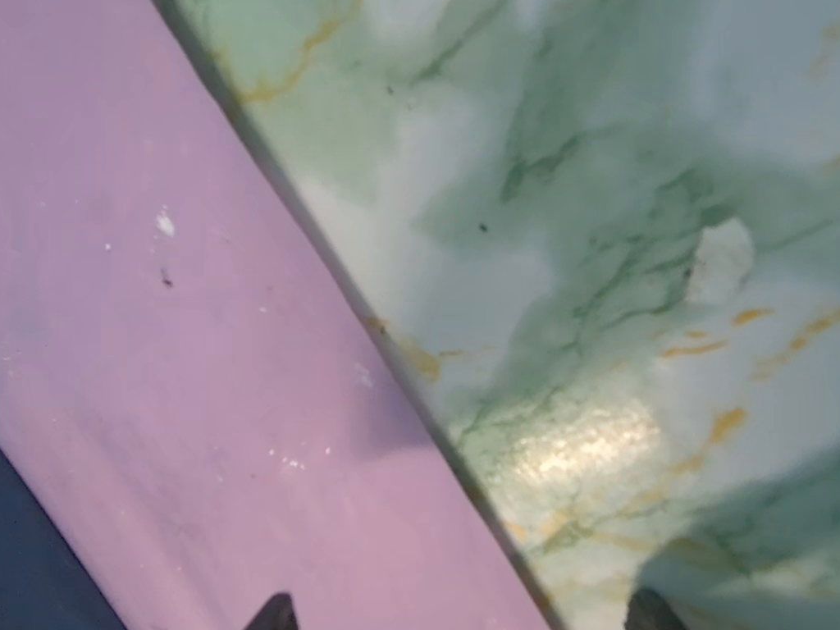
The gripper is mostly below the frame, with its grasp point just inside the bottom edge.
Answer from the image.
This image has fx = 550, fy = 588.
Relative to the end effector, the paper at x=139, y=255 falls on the left.
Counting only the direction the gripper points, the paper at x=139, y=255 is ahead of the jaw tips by 2 inches.
